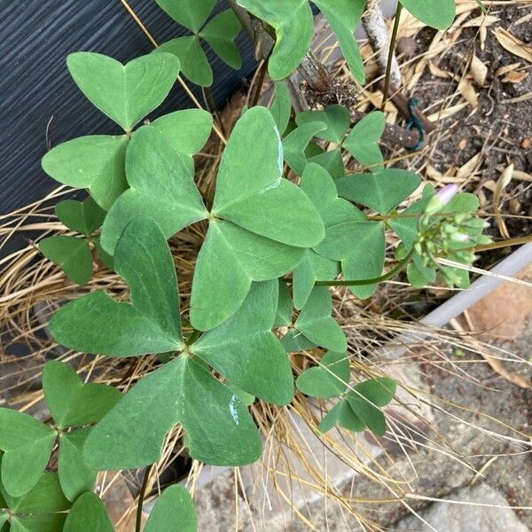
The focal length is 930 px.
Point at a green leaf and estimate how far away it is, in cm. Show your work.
Pixel: (253, 214)
Opposite edges: (219, 324), (270, 114)
Apparent size = sqrt((270 - 219)^2 + (324 - 114)^2) = 216 px
Physical size: about 8.4 cm
Distance from the camera = focal length * physical size / apparent size = 930 * 8.4 / 216 = 36.2 cm
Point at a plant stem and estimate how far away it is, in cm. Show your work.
Pixel: (371, 280)
Opposite edges: (316, 285), (411, 257)
Apparent size = sqrt((411 - 316)^2 + (285 - 257)^2) = 99 px
Physical size: about 3.8 cm
Distance from the camera = focal length * physical size / apparent size = 930 * 3.8 / 99 = 35.7 cm
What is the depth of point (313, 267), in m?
0.41
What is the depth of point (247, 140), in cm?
36.3
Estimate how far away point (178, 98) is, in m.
0.53
